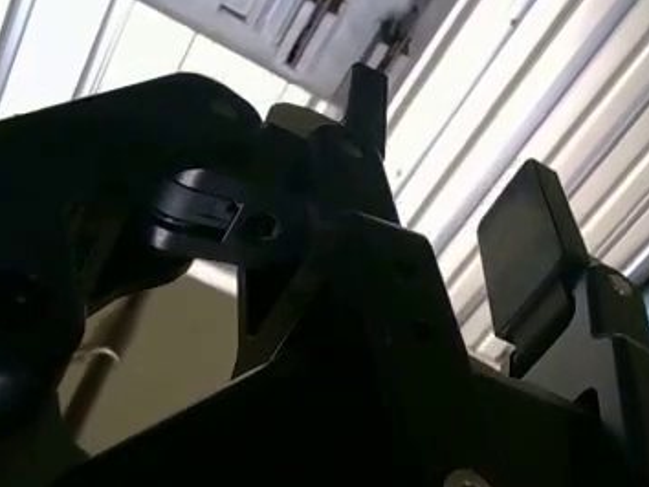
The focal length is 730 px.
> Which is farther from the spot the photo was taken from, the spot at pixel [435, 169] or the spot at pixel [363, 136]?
spot at pixel [435, 169]
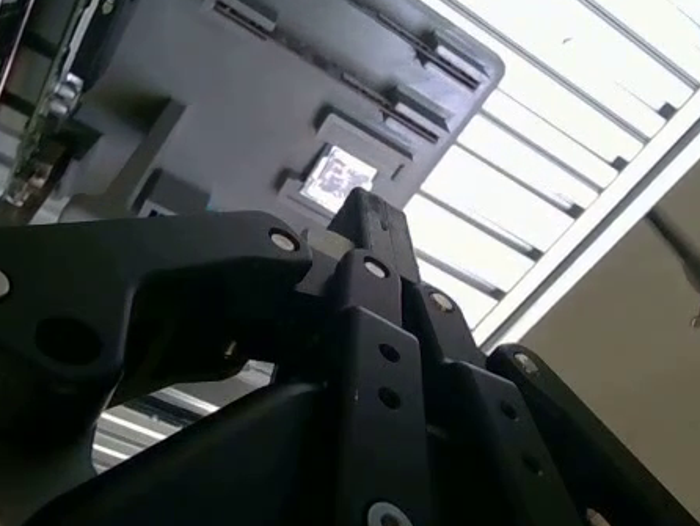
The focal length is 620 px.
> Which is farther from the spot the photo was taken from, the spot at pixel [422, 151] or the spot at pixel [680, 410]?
spot at pixel [680, 410]
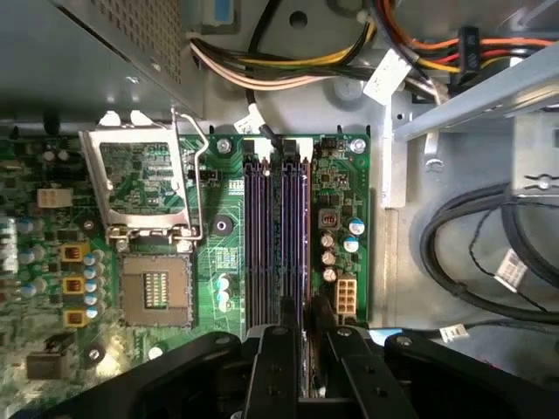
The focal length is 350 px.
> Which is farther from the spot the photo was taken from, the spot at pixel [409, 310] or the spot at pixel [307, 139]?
spot at pixel [409, 310]
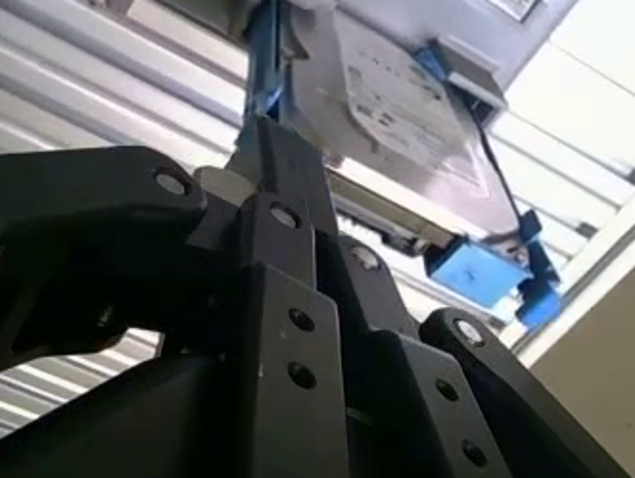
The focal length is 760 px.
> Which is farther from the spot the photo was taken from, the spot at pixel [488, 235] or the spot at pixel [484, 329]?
spot at pixel [488, 235]
